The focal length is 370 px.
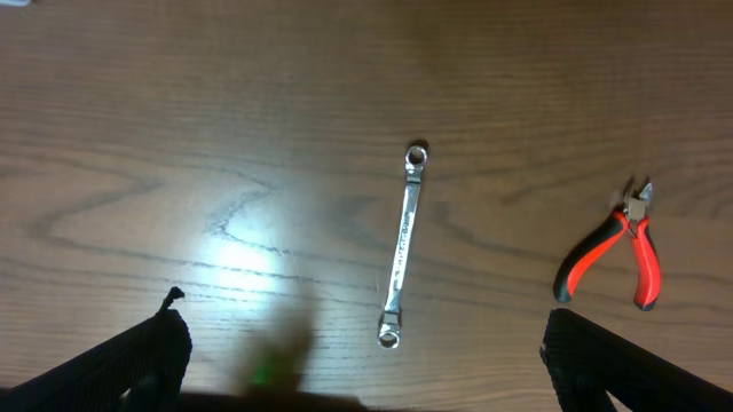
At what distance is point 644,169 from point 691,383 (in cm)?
26.9

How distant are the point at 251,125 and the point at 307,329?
0.563 feet

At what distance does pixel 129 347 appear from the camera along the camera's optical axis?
7.1 centimetres

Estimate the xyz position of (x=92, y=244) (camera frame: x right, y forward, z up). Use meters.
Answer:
(-0.215, 0.292, -0.032)

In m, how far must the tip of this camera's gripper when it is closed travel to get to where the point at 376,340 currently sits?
0.235

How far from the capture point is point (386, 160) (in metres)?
0.274

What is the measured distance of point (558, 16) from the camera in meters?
0.248

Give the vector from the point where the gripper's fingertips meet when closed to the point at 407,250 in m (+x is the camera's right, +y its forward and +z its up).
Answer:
(0.034, 0.195, -0.001)

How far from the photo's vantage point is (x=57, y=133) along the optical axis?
0.269 m

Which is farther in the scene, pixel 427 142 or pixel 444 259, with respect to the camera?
pixel 444 259

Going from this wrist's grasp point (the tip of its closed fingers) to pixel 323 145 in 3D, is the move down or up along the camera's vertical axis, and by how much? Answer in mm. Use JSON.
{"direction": "up", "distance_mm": 77}

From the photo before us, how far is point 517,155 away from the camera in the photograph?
27.3 centimetres

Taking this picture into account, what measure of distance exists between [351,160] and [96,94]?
187mm

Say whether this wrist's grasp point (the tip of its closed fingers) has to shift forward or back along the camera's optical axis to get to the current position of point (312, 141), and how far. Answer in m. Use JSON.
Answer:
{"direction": "forward", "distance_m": 0.176}

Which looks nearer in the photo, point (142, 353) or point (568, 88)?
point (142, 353)

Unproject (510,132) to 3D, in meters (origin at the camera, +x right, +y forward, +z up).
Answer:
(0.107, 0.269, 0.052)

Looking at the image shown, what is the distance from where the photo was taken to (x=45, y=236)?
290 mm

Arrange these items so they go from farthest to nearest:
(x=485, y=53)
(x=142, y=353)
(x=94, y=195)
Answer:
1. (x=94, y=195)
2. (x=485, y=53)
3. (x=142, y=353)

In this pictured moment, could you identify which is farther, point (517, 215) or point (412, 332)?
point (412, 332)

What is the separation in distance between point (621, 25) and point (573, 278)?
0.183 meters

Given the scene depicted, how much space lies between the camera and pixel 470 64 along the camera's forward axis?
0.256m

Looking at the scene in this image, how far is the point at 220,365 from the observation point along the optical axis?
0.322 m

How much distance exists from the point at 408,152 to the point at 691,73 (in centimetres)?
20.5

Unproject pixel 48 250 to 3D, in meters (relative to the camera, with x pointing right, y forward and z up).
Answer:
(-0.251, 0.293, -0.037)

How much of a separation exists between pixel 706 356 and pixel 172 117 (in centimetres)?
47.8

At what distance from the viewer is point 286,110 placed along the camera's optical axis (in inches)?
10.42

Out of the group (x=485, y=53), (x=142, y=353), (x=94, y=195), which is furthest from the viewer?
(x=94, y=195)
